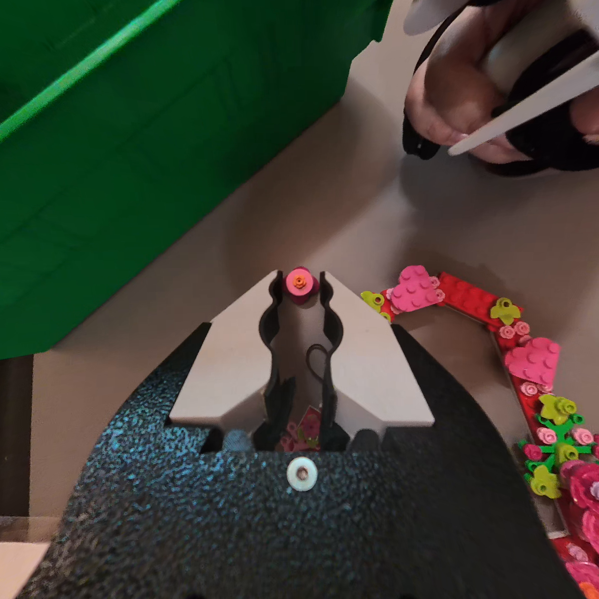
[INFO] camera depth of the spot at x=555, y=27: 8 cm
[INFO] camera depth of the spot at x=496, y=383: 15 cm
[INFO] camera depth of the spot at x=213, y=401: 7 cm
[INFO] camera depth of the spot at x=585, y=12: 3 cm
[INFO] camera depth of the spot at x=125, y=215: 12 cm
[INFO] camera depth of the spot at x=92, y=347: 16 cm
